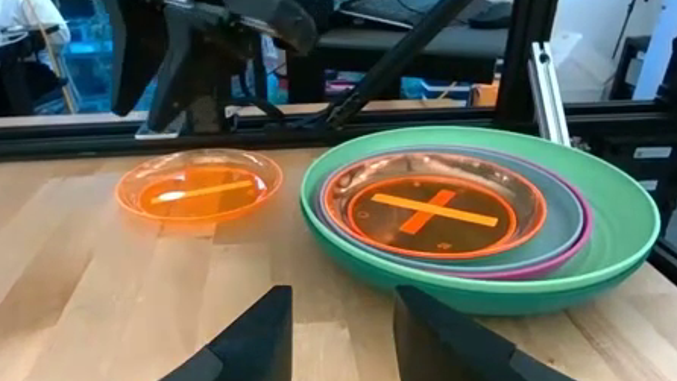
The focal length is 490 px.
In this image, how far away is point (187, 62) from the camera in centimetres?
29.4

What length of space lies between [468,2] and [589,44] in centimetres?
304.0

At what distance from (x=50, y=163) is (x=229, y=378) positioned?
557mm

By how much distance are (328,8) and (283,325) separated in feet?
2.806

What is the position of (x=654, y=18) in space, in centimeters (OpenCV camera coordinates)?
(184.8, -100.1, 310.1)

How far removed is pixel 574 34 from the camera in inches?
123.55

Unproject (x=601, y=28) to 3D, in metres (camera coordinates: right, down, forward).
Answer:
(1.565, -0.966, 3.131)

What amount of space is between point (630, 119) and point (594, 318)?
0.384m

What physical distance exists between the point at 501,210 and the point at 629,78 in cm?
312.3

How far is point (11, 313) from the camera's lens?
30.4 centimetres

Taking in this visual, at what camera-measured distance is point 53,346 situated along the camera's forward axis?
0.279 metres

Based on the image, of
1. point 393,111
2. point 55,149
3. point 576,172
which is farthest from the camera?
point 393,111

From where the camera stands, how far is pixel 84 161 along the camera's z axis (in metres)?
0.529

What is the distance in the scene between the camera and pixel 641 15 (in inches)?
121.90

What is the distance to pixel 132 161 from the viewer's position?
53.1 cm

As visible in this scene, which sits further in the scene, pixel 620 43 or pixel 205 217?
pixel 620 43

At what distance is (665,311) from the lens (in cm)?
32.8

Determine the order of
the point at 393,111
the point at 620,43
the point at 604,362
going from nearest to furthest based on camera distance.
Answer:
1. the point at 604,362
2. the point at 393,111
3. the point at 620,43

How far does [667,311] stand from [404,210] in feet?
0.589

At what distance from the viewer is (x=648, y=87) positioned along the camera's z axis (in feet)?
4.754

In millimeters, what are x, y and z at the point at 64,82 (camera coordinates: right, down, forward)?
(-1228, -484, 2122)

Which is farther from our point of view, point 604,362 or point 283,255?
point 283,255

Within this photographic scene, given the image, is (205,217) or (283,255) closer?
(283,255)
